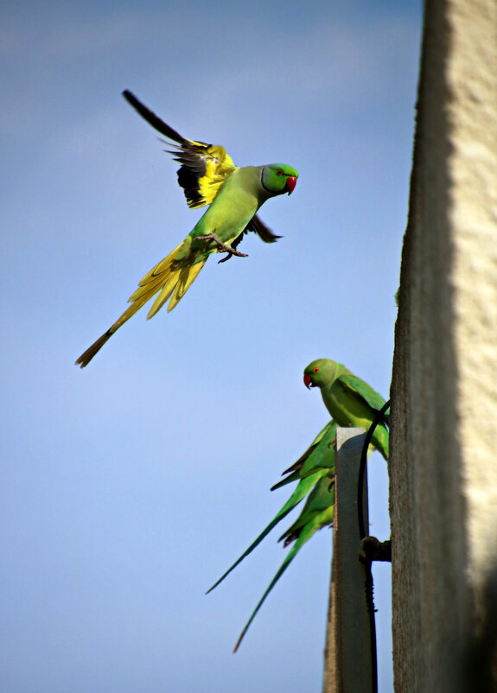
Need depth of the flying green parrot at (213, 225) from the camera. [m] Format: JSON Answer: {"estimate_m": 1.37}
